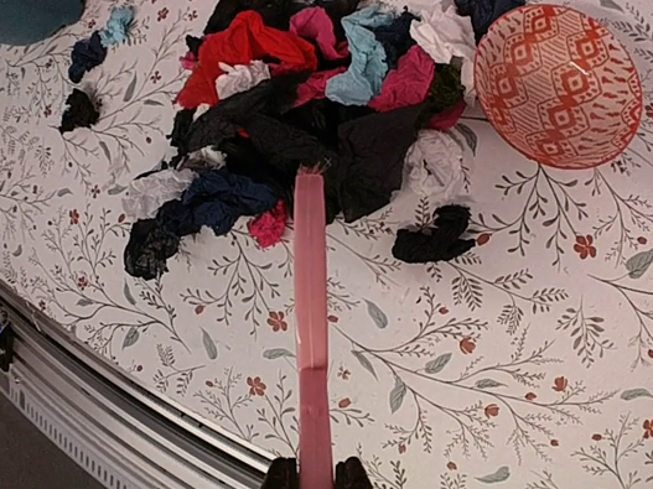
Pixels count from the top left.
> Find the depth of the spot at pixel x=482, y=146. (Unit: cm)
29.8 cm
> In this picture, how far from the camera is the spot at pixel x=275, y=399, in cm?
34.5 cm
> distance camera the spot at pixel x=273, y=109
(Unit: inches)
11.4 in
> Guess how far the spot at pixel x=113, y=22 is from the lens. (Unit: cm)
39.4 cm
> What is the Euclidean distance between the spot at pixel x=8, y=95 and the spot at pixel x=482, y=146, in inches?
25.6 in
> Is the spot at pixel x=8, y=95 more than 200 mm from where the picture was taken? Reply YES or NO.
YES
